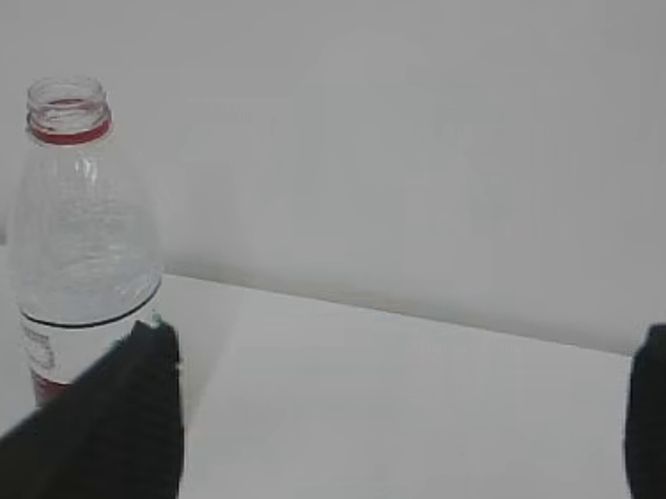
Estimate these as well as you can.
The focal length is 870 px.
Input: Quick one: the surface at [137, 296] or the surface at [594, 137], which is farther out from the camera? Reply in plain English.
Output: Ranking the surface at [594, 137] and the surface at [137, 296] by depth, the farther comes out as the surface at [594, 137].
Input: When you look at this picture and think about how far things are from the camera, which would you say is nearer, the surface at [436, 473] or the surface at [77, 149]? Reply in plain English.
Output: Between the surface at [436, 473] and the surface at [77, 149], the one closer to the camera is the surface at [77, 149].
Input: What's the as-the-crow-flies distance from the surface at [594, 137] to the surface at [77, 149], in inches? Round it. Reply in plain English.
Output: Taking depth into account, the surface at [594, 137] and the surface at [77, 149] are 11 in apart.
